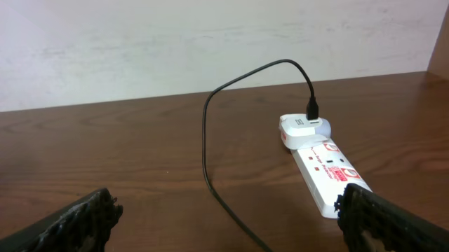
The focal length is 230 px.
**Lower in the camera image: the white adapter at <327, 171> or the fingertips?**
In the camera image, the fingertips appear lower than the white adapter at <327, 171>.

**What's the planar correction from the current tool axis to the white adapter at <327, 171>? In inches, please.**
It's 5.3in to the right and 4.1in down in the gripper's frame.

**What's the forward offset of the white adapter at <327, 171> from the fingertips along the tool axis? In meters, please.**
Around 0.170m forward.

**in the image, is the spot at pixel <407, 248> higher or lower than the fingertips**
In the image, the spot at pixel <407, 248> appears lower than the fingertips.

